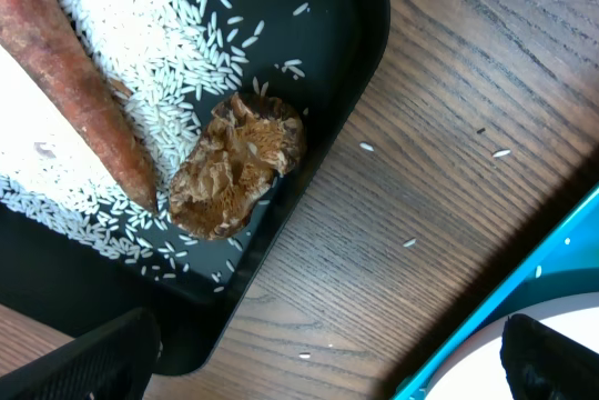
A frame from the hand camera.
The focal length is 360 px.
> how far do the fingers have to go forward to get to the sausage @ (28, 26)
[inches] Leave out the unit.
2.7
> How far do the fingertips need to slide left or right to match up with the black tray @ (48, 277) in inches?
left by 5.4
> Is the sausage @ (28, 26) left or right of the robot hand?
left
